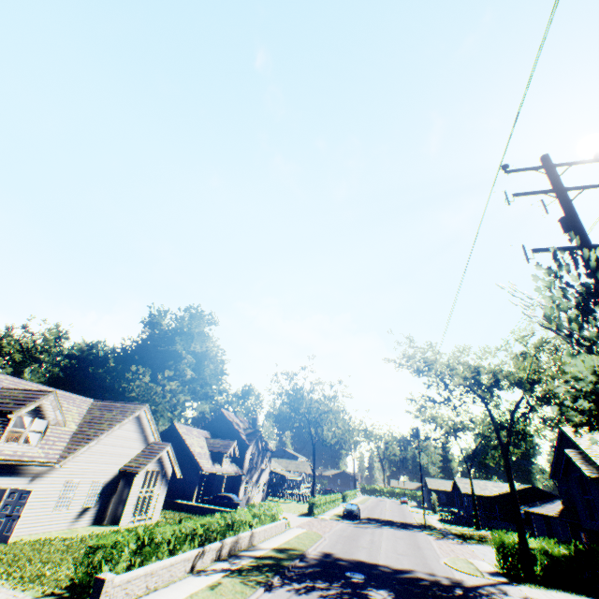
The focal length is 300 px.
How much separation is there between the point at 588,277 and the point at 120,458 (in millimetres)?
27272

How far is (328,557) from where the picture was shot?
19.1 metres

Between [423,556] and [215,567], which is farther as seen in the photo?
[423,556]

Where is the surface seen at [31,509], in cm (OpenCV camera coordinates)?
(-1458, 1142, 1628)

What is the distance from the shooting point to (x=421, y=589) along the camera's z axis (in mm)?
15312

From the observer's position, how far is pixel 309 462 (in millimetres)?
71438

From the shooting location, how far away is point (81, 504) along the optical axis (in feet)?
62.2

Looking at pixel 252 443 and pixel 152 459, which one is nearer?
pixel 152 459

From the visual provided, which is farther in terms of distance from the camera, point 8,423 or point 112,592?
point 8,423

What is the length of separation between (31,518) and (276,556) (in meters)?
13.6

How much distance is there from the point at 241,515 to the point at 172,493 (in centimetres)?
1646

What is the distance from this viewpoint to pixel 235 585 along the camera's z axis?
41.3 feet

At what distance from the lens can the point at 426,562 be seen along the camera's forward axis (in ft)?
69.0

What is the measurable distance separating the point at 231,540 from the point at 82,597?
884cm

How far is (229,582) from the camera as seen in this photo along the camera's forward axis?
42.0ft

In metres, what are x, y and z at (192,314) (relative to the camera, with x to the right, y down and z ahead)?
(-24.26, 3.28, 67.81)

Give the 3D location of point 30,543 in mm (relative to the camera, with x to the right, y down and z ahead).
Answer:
(-13112, 11880, 14594)

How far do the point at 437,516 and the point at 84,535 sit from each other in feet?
205

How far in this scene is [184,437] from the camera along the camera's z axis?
33.8 metres

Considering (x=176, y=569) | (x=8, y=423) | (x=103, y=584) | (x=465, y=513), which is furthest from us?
(x=465, y=513)

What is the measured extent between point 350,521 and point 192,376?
51.0m

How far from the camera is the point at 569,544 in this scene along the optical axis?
20.9 metres

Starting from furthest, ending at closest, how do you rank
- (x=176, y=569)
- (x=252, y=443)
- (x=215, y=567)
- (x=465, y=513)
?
(x=465, y=513), (x=252, y=443), (x=215, y=567), (x=176, y=569)
